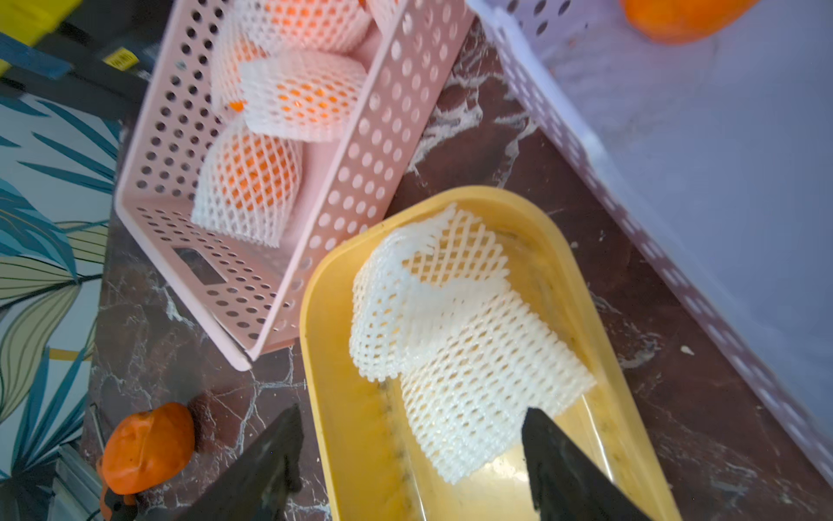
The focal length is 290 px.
Up or down, in the image from the gripper's camera, to point the fingers at the yellow tray at (x=383, y=480)? Tell me briefly.
Answer:
Move down in the image.
Relative to the TCP, is the yellow tray at (x=383, y=480) off to the right?
Answer:
No
Please estimate how far the yellow tray at (x=383, y=480) lies ahead of the gripper tips along its pointing axis. (in mm) Tell me briefly.
Answer:
It's 54 mm.
